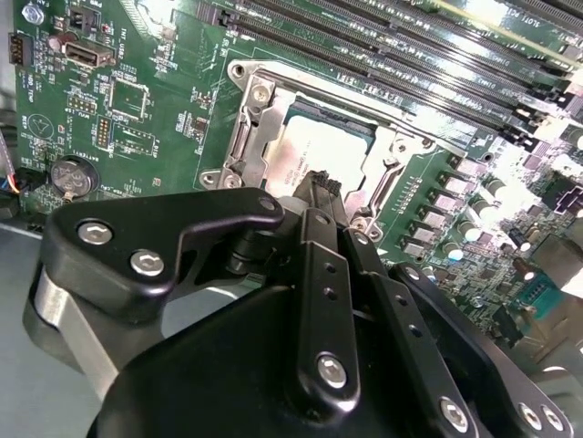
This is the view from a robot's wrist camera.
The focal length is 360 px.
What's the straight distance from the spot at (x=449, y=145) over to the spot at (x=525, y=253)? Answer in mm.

85 mm

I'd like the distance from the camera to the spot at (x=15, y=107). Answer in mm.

185 mm

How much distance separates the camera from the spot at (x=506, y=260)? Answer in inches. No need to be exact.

8 in

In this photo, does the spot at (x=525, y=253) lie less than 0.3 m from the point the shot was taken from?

yes

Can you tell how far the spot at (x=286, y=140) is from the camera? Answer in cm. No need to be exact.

17 cm

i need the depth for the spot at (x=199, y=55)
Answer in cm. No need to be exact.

16 cm

